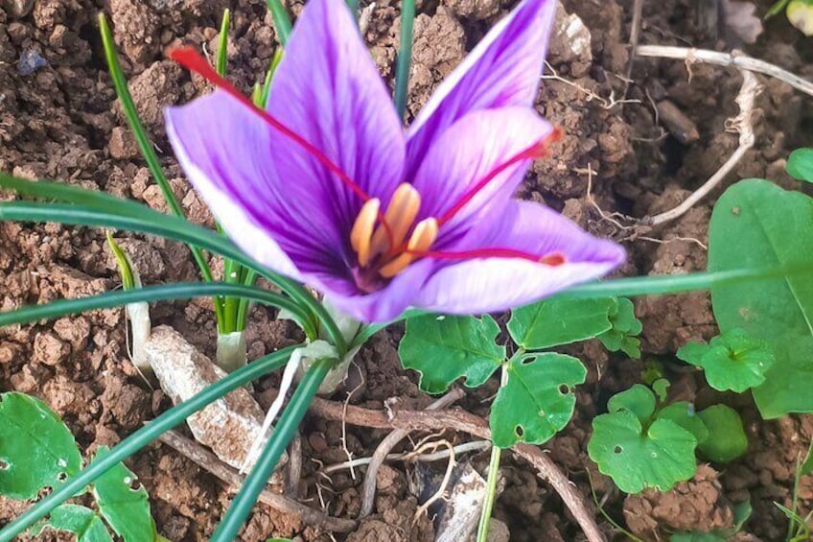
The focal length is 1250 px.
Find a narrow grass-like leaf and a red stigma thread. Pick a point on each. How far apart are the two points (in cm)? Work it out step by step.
Narrow grass-like leaf: pixel (145, 140), depth ≈ 15.3 cm
Red stigma thread: pixel (225, 85), depth ≈ 12.3 cm
Gap across the image ≈ 1.4 cm
Depth gap = 15.3 - 12.3 = 3.0 cm
Total distance = √(gap across the image² + depth gap²) = √(1.4² + 3.0²) = 3.3 cm
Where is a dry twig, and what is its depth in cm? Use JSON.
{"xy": [475, 430], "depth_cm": 17.7}
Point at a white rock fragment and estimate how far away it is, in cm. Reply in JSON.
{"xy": [217, 417], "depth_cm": 16.7}
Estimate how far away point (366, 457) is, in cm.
18.1
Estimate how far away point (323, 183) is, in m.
0.141
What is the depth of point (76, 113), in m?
0.189
